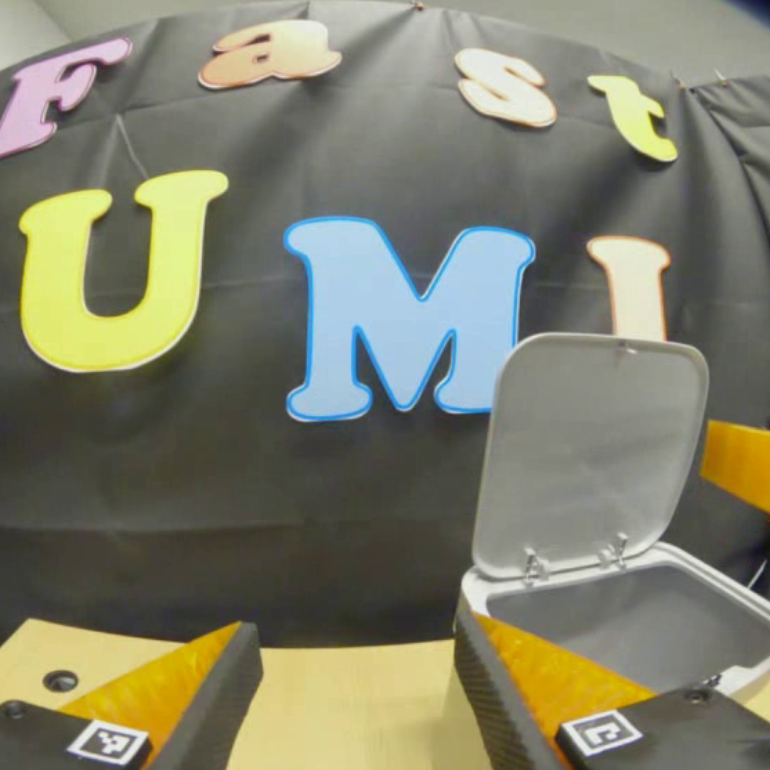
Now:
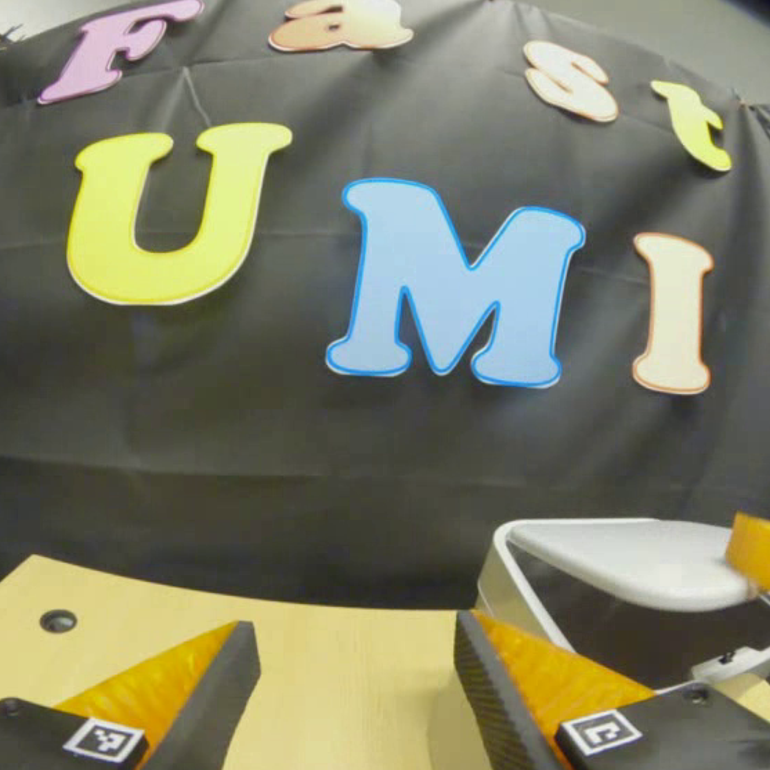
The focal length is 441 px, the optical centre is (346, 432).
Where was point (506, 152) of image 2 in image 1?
[445, 174]
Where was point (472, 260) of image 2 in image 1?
[422, 291]
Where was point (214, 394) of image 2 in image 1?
[182, 452]
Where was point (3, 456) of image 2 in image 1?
out of view
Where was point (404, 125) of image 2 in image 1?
[340, 155]
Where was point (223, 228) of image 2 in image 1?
[169, 286]
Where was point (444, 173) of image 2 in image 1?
[385, 202]
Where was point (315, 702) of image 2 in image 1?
[318, 746]
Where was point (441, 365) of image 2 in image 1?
[404, 401]
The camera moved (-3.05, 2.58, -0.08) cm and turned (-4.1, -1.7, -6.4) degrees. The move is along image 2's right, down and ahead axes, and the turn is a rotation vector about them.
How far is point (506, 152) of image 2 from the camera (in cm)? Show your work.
In image 1: (445, 174)
Lens distortion: too large to triangulate
Depth by eye ≈ 55.7 cm
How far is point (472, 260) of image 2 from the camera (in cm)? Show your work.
In image 1: (422, 291)
Lens distortion: too large to triangulate
Depth by eye ≈ 60.0 cm
